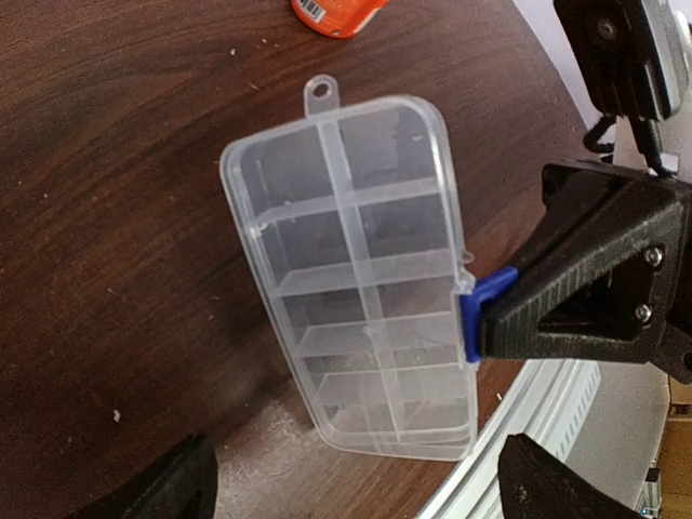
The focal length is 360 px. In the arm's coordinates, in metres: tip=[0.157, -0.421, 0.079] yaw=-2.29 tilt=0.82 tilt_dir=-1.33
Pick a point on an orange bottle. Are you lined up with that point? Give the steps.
Orange bottle: at (337, 18)
Where the gripper would land if lowered straight down: (278, 417)
Error right in the image ≈ 0.009 m
Error up in the image ≈ 0.216 m
Image right, in the arm's axes = (cos(yaw), sin(yaw)) = (cos(-2.29), sin(-2.29)) = (-0.659, -0.752)
Image up, in the arm's axes = (-sin(yaw), cos(yaw)) = (0.752, -0.659)
Move = error right × image right + error up × image up = 0.009 × (-0.659, -0.752) + 0.216 × (0.752, -0.659) = (0.157, -0.149) m
Goal = tip + move = (0.157, -0.421) + (0.157, -0.149) = (0.314, -0.570) m
Length of the move = √(0.157² + (-0.149)²) = 0.216 m
Lined up (within 0.02 m)? 0.216 ≥ 0.02, so no
